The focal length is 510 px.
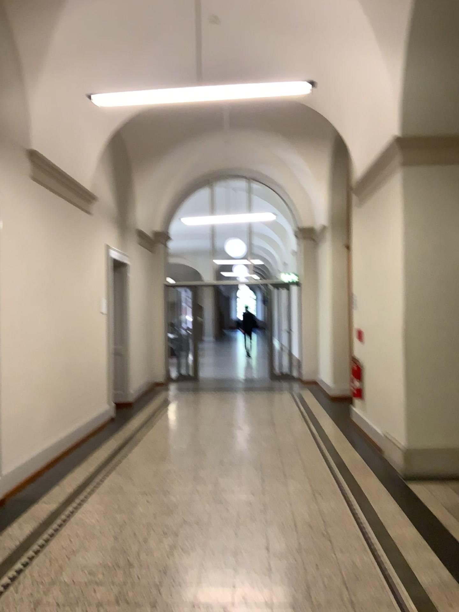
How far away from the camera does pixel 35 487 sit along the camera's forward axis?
427cm

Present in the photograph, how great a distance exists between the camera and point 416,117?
459cm

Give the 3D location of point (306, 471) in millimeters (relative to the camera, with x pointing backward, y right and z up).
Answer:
(-4746, 699, -1543)

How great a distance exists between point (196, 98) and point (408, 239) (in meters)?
2.31

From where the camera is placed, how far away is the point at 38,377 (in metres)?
4.83

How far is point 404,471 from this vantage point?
4.55 metres

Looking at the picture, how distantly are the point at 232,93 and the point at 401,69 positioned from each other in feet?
6.65

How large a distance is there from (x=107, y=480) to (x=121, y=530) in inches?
40.9

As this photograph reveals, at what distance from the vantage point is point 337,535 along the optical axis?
3377 millimetres

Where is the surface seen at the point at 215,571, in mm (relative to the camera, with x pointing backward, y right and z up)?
(-2918, -87, -1520)

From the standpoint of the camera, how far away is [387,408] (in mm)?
4988

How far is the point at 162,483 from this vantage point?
445 cm

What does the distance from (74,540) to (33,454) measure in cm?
146

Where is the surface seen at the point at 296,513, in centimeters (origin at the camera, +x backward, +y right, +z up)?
(-377, 48, -154)

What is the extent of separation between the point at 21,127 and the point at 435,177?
3.79m

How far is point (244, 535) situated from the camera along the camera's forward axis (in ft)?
11.1

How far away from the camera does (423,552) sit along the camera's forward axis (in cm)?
312
